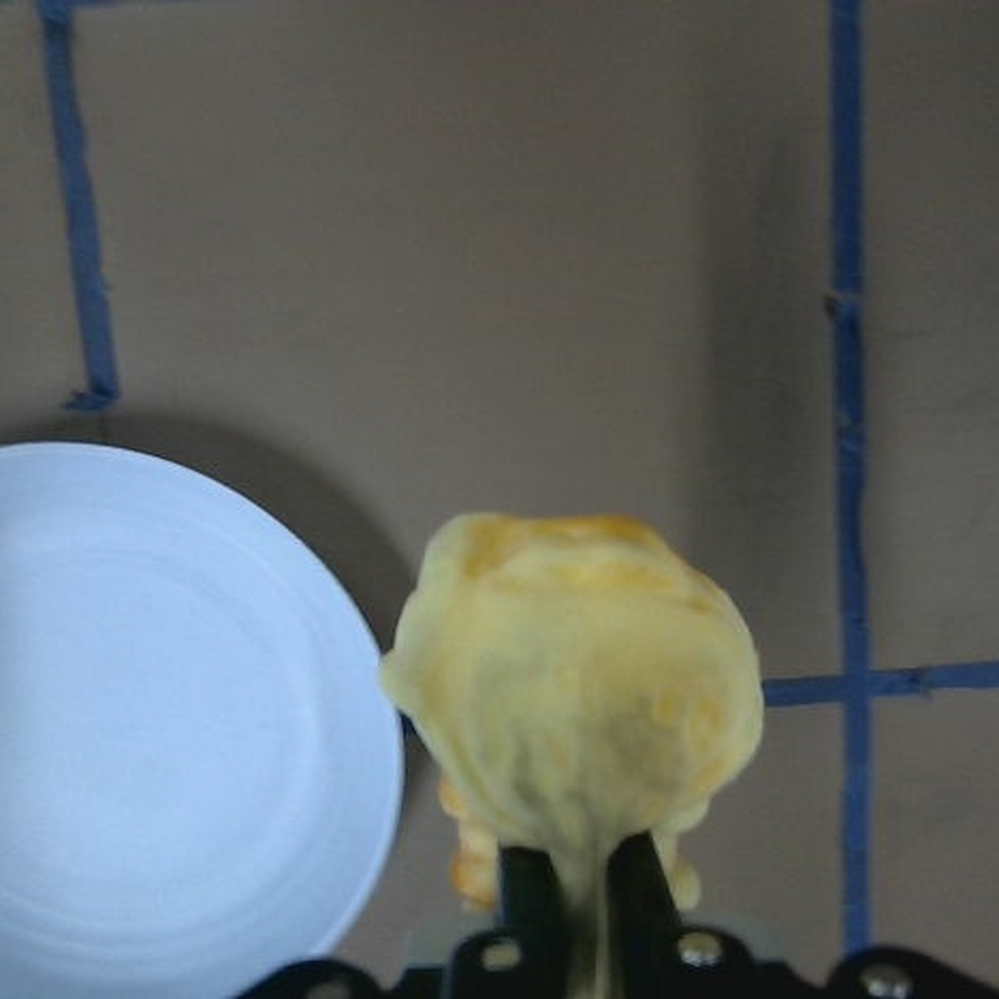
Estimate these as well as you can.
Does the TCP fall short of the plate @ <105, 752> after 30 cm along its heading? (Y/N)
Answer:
N
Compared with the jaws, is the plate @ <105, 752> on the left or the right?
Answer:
Left
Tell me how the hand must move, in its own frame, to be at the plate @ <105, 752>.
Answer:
Left by 14.3 cm, down by 3.7 cm and forward by 16.6 cm
